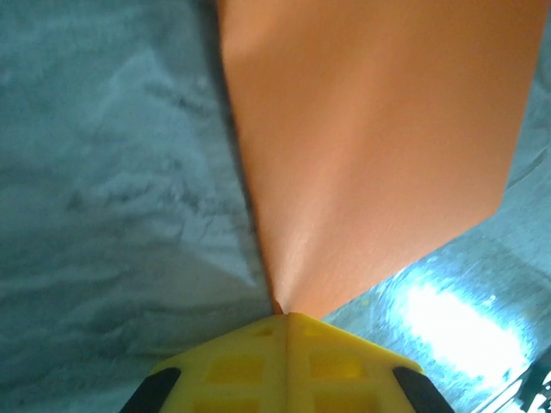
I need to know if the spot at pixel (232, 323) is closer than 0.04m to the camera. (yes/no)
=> No.
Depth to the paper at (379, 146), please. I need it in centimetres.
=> Its depth is about 8.4cm.
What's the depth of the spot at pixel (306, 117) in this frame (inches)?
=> Depth: 2.7in.
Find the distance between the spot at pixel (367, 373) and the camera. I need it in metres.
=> Its depth is about 0.062m.
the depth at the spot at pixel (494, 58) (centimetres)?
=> Looks like 9.2cm.
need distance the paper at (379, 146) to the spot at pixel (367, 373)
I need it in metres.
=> I get 0.051m.
